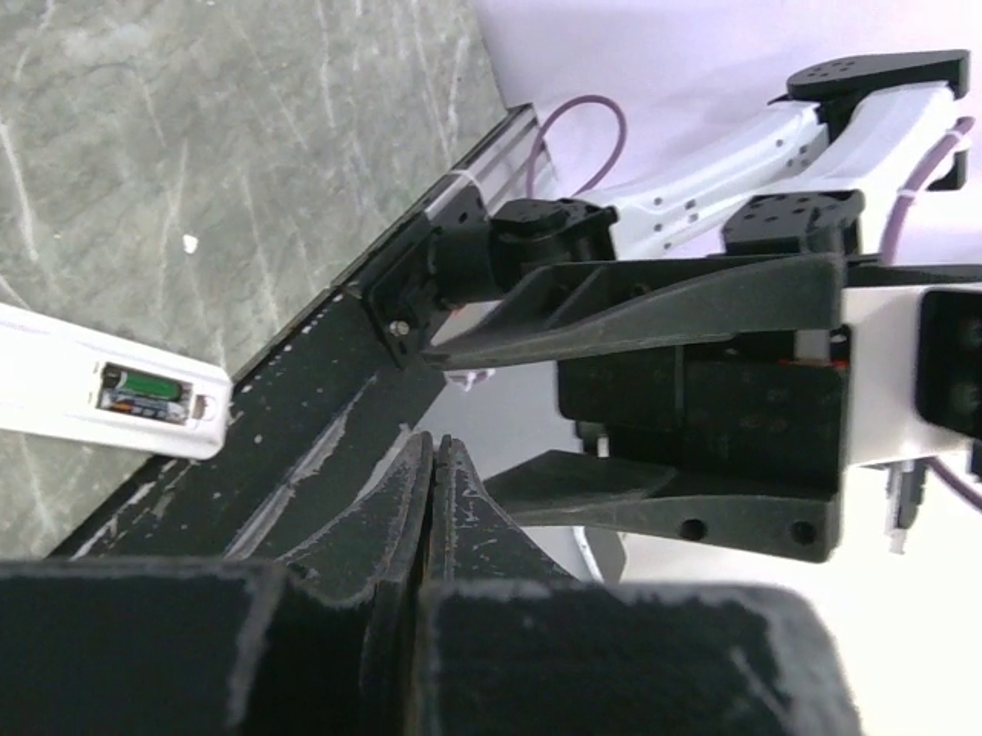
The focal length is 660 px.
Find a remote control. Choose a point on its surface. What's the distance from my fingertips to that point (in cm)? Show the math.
Where the fingertips would meet: at (439, 450), depth ≈ 14.9 cm
Remote control: at (49, 376), depth ≈ 26.8 cm
Ahead = object depth − fingertip depth = 26.8 − 14.9 = 11.9 cm
Right of the fingertips ≈ -16.4 cm
Down from the fingertips ≈ -1.6 cm
Total distance = √(ahead² + right² + down²) = √(11.9² + (-16.4)² + (-1.6)²) = 20.3 cm
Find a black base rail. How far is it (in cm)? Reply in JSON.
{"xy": [326, 385], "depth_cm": 43.4}
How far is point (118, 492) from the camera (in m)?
0.313
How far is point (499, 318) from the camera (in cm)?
21.4
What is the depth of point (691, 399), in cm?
22.7
